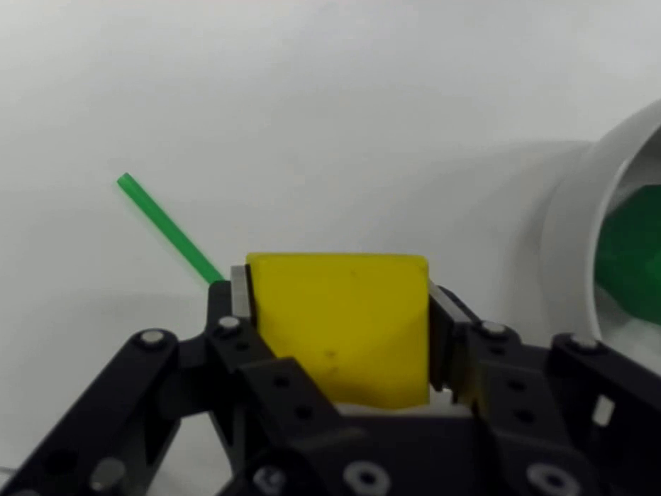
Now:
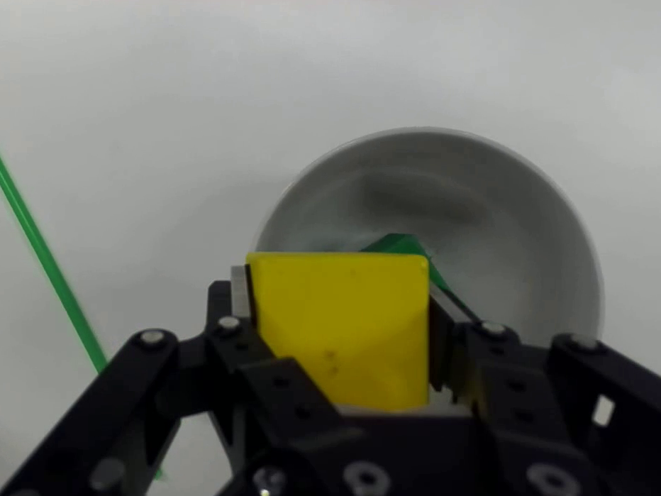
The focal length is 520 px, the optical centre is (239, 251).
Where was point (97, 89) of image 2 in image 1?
[259, 101]
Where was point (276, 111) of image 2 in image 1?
[477, 80]
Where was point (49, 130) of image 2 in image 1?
[211, 162]
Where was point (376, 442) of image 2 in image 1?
on the gripper
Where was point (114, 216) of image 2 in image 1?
[310, 241]
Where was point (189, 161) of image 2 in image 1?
[386, 159]
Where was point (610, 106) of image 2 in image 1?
out of view
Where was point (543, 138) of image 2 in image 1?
out of view
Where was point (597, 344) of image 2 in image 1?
on the gripper
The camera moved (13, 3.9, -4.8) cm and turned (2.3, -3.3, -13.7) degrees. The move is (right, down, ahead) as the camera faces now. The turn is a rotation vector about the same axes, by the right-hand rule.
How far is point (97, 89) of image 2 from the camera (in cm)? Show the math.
In image 1: (259, 101)
Lens distortion: small
Without the rotation = (259, 101) rotated by (-2.3, 3.3, 13.7) degrees = (321, 135)
Disparity in x = 321 - 97 = 224 px
Pixels from centre = 321 - 239 = 82 px
Depth = (focal length * move right - pixels from centre * move ahead) / disparity = (520 * 13 - 82 * (-4.8)) / 224 = (6760 - (-393.6)) / 224 = 7153.6 / 224 = 31.9 cm
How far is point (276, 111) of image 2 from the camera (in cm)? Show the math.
In image 1: (477, 80)
Lens distortion: small
Without the rotation = (477, 80) rotated by (-2.3, 3.3, 13.7) degrees = (544, 164)
Disparity in x = 544 - 276 = 268 px
Pixels from centre = 544 - 239 = 305 px
Depth = (focal length * move right - pixels from centre * move ahead) / disparity = (520 * 13 - 305 * (-4.8)) / 268 = (6760 - (-1464)) / 268 = 8224 / 268 = 30.7 cm
